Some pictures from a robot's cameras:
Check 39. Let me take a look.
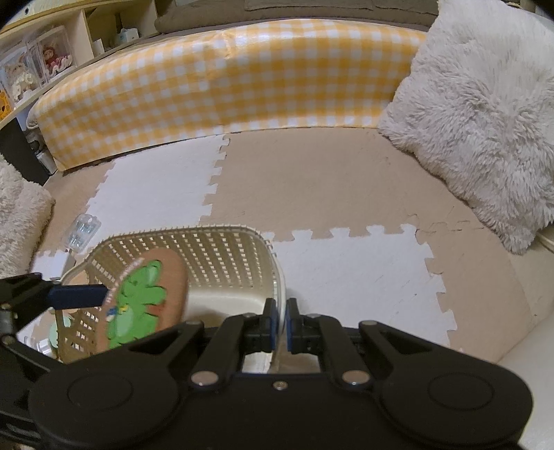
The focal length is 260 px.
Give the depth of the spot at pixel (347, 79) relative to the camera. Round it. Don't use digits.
forty centimetres

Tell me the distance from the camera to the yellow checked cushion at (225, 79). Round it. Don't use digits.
thirty-nine centimetres

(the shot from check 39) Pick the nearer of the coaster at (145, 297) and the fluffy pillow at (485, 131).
the coaster

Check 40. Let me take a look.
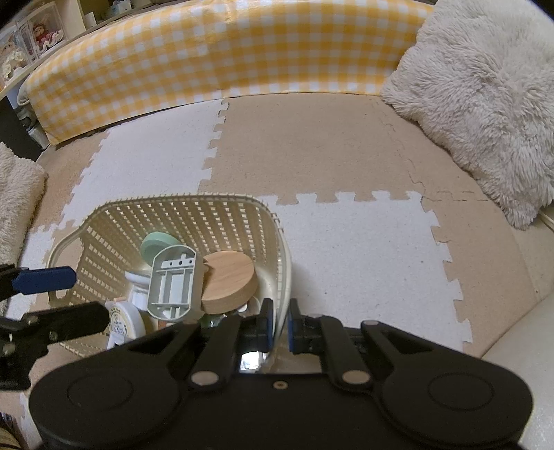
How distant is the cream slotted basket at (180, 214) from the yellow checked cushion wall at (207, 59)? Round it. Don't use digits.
thirty-five centimetres

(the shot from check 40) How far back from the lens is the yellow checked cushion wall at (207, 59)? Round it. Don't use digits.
thirty-seven centimetres

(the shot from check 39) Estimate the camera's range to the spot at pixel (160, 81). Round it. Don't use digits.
thirty-eight centimetres

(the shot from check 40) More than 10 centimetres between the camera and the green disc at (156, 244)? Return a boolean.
true

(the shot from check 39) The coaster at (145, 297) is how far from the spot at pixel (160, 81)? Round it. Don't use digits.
forty-three centimetres

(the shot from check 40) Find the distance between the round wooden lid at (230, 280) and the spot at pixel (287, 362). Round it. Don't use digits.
eight centimetres

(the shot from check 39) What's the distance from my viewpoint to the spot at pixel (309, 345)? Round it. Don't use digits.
nine centimetres

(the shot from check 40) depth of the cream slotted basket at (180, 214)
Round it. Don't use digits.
twenty-one centimetres

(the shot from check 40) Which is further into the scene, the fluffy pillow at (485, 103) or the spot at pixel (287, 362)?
the fluffy pillow at (485, 103)

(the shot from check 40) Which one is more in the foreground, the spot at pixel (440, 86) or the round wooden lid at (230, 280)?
the round wooden lid at (230, 280)

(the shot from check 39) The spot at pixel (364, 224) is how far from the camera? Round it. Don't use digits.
thirty-two centimetres

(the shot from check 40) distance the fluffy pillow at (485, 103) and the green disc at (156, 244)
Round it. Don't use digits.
forty-four centimetres

